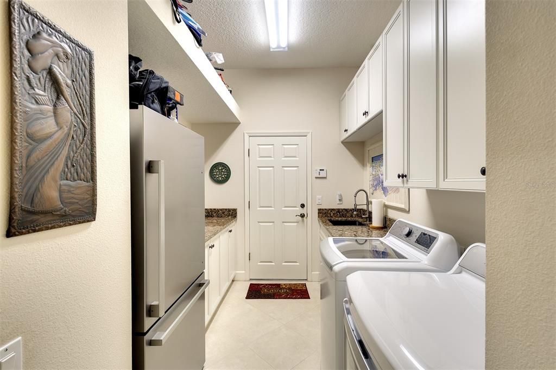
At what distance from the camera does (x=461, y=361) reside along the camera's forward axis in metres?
0.60

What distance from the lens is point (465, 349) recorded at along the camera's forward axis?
2.11 feet

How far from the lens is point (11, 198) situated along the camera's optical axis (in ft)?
1.86

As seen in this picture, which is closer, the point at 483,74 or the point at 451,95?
the point at 483,74

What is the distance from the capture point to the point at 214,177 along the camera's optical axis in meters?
3.47

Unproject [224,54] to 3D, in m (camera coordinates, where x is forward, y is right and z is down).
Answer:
(2.99, -0.62, -1.52)

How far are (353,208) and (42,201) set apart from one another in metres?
3.18

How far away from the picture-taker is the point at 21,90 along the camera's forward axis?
578mm

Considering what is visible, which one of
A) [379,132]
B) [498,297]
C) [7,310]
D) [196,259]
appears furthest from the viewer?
[379,132]

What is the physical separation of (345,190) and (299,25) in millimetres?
1985

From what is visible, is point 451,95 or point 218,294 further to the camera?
point 218,294

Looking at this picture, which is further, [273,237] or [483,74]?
[273,237]

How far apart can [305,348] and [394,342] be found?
1646mm

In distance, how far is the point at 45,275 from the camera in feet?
2.15

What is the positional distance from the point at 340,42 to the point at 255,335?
9.82 feet

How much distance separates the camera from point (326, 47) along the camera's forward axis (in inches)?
111

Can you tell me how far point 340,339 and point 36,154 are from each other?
1434 millimetres

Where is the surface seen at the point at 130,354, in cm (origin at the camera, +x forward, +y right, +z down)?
(101, -58, 67)

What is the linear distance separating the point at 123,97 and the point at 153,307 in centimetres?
88

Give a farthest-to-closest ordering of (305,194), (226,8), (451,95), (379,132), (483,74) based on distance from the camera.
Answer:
1. (305,194)
2. (379,132)
3. (226,8)
4. (451,95)
5. (483,74)

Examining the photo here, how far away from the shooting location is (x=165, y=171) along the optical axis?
1195 millimetres

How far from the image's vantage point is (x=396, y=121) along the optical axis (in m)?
1.67

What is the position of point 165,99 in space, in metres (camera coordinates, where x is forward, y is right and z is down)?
(1.36, -0.59, -0.45)
